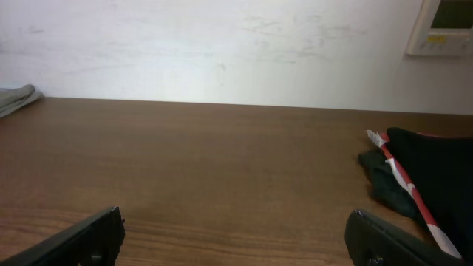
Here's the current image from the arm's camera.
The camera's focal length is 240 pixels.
Which way should I jog the tool to line it up with the black garment at (434,158), left or right?
right
What forward distance along the tool axis separates the fingertips from the black garment at (434,158)? In cm, please. No need to be exact. Number only.
25
